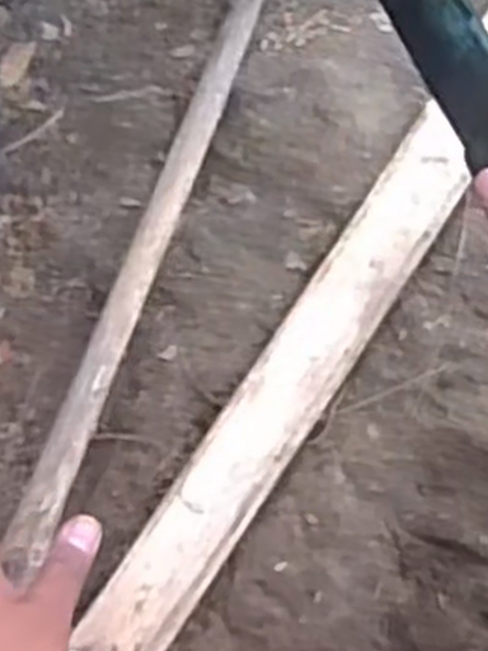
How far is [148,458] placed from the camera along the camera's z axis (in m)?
0.597

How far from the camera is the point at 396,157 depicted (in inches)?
24.01

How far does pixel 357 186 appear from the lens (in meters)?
0.609

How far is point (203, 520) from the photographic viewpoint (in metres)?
0.550

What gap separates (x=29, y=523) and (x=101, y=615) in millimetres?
79

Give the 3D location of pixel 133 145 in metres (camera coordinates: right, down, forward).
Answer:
(-0.067, -0.112, 0.671)

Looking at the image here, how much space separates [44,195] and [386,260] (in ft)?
0.745

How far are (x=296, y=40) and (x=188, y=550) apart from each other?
1.064ft

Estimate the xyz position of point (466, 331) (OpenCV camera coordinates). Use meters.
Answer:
(0.122, 0.003, 0.575)

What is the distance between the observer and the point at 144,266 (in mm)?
558

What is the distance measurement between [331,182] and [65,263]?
171 millimetres

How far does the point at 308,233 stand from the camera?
0.612 m

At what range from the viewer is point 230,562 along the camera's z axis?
553 millimetres

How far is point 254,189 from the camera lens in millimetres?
630

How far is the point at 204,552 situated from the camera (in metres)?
0.546

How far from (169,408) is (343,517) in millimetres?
121

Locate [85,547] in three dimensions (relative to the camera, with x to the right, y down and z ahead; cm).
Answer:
(-7.1, 10.1, 49.3)
